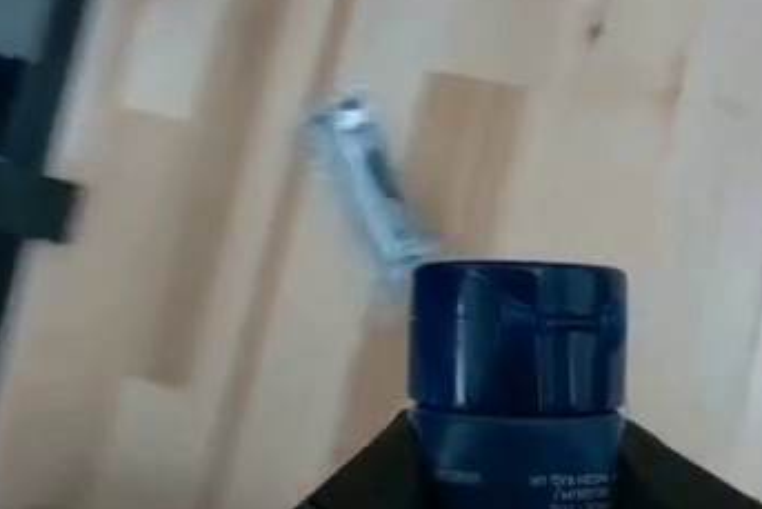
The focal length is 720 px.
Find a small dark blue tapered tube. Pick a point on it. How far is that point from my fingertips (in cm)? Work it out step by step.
Where the fingertips would meet: pixel (510, 438), depth ≈ 10.9 cm
Small dark blue tapered tube: pixel (516, 323), depth ≈ 8.5 cm
Ahead = object depth - fingertip depth = 8.5 - 10.9 = -2.4 cm
Right of the fingertips ≈ -0.2 cm
Down from the fingertips ≈ -1.8 cm
Total distance = √(ahead² + right² + down²) = √((-2.4)² + (-0.2)² + (-1.8)²) = 3.0 cm
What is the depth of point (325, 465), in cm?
26.2
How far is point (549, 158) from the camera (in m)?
0.256
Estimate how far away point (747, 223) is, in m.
0.244
